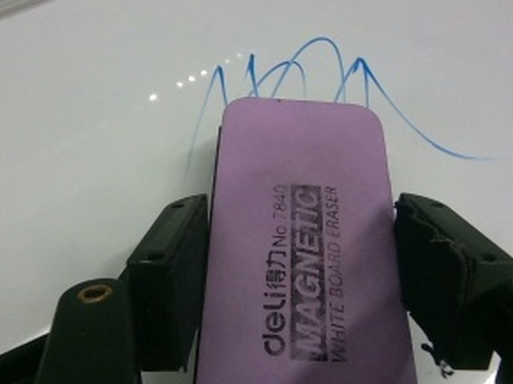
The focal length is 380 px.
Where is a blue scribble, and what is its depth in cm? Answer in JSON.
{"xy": [360, 66], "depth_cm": 17.2}
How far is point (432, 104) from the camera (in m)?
0.165
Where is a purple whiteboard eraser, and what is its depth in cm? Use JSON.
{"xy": [305, 360], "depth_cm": 7.7}
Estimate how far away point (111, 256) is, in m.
0.125
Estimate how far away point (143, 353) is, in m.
0.073
